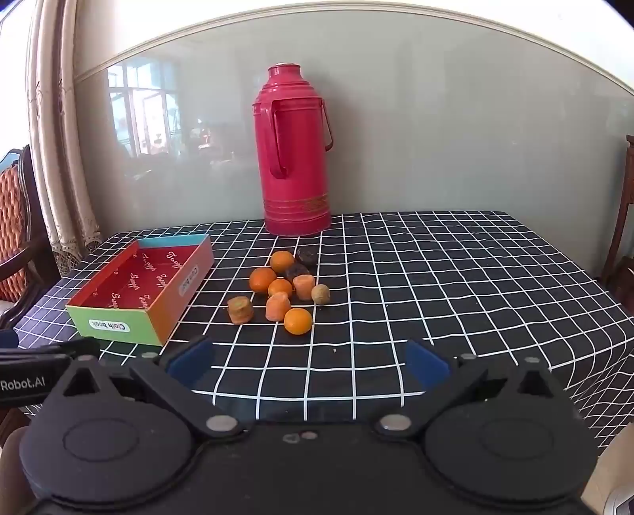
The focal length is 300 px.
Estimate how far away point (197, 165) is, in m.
0.681
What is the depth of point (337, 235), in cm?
58.7
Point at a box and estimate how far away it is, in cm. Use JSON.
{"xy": [135, 301], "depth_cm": 41.3}
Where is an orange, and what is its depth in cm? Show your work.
Position in the image: (298, 321)
Endpoints: (283, 321), (312, 321)
Size in the image = 312 − 283 = 29 px
Physical size ≈ 3.2 cm
Distance = focal length × physical size ÷ size in the image = 300 × 3.2 ÷ 29 = 33.1 cm
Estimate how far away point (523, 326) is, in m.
0.296
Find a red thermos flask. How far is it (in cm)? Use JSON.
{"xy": [287, 108], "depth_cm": 47.8}
